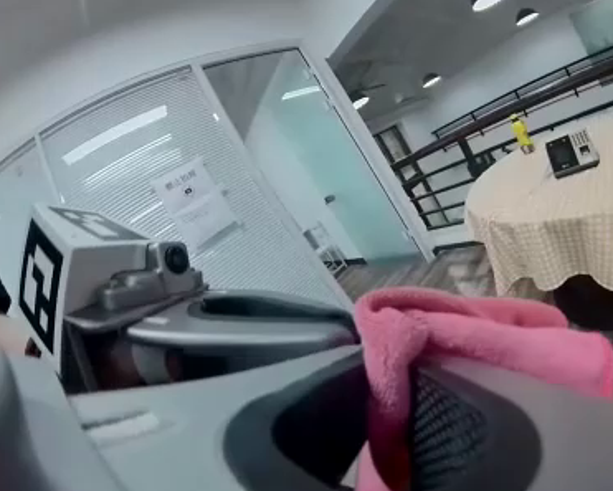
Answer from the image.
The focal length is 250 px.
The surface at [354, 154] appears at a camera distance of 94.1 inches.
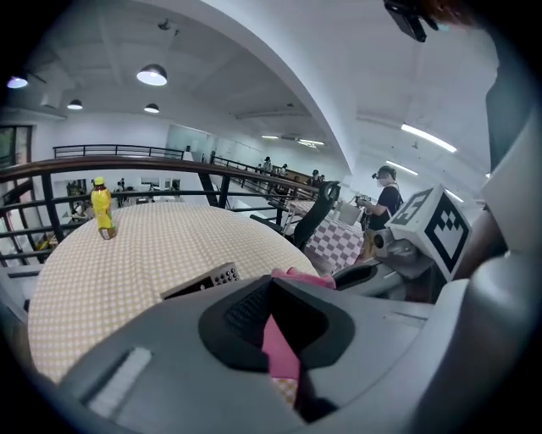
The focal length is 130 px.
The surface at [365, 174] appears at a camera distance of 212.3 inches.
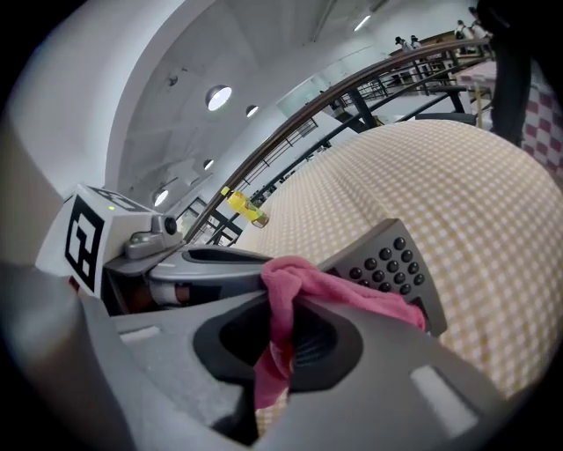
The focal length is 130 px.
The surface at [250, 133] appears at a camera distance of 233.9 inches.
